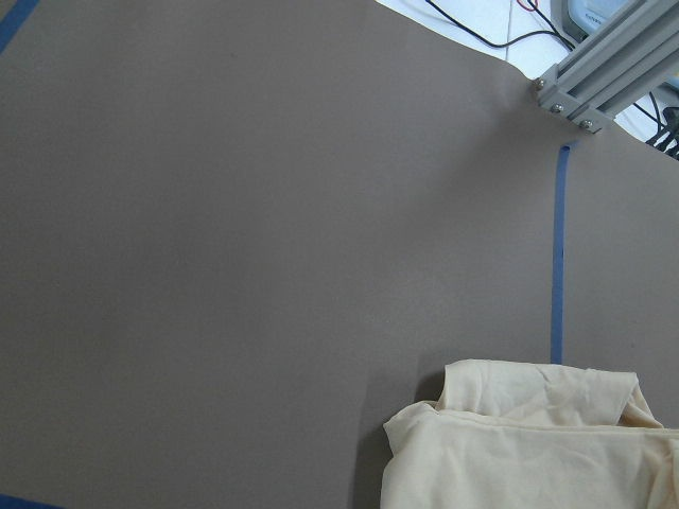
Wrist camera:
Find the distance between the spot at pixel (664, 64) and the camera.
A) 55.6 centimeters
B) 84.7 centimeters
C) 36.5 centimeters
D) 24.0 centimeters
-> C
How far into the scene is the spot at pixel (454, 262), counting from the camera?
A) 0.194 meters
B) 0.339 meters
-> B
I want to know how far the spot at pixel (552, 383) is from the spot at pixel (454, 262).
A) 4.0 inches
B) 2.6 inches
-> A
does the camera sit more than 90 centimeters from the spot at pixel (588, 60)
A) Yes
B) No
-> B
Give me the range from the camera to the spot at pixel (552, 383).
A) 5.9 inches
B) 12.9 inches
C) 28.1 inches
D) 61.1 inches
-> B
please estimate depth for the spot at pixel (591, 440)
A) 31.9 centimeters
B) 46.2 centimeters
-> A
